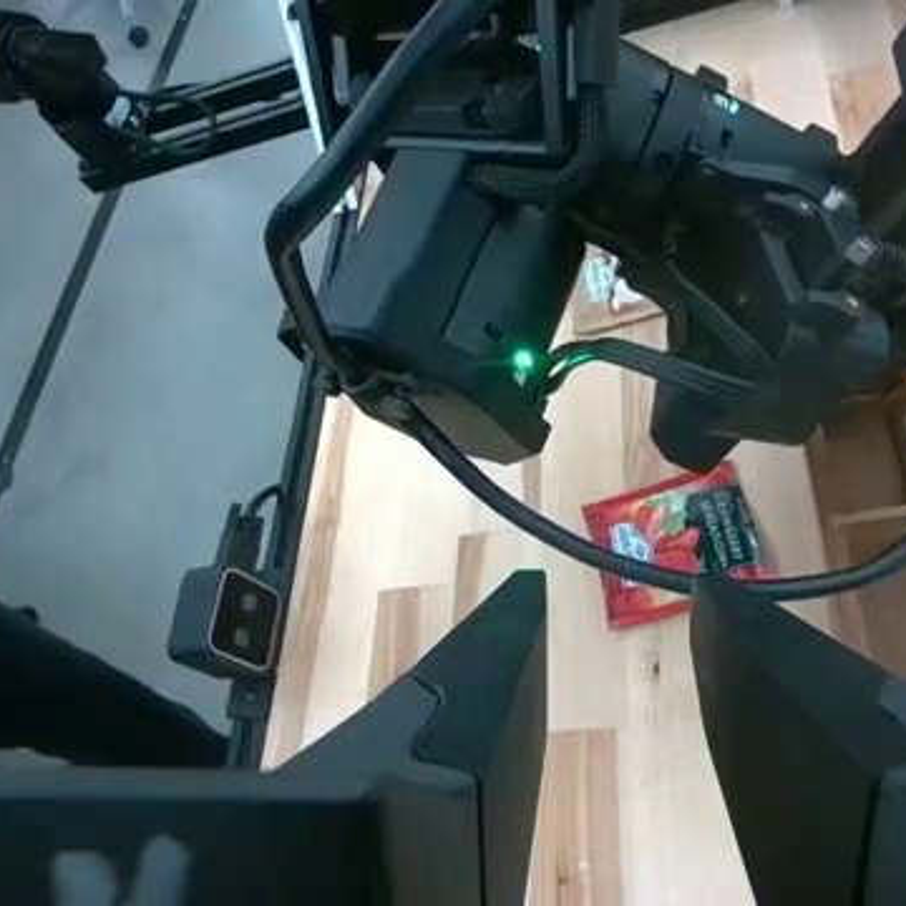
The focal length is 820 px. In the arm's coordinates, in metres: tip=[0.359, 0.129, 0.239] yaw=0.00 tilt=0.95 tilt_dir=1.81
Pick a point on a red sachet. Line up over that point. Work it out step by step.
Red sachet: pixel (675, 524)
Where the gripper would land: (770, 830)
Gap right in the image ≈ -0.025 m
Gap up in the image ≈ 0.132 m
Image right, in the arm's axes = (cos(yaw), sin(yaw)) = (cos(0.00), sin(0.00)) = (1.000, 0.000)
Image up, in the arm's axes = (-sin(yaw), cos(yaw)) = (0.000, 1.000)
Move = gap right × image right + gap up × image up = -0.025 × (1.000, 0.000) + 0.132 × (0.000, 1.000) = (-0.025, 0.132) m
New position = tip + move = (0.359, 0.129) + (-0.025, 0.132) = (0.334, 0.261) m
Length of the move = √((-0.025)² + 0.132²) = 0.134 m
Lined up to begin with (within 0.02 m)? 0.134 ≥ 0.02, so no
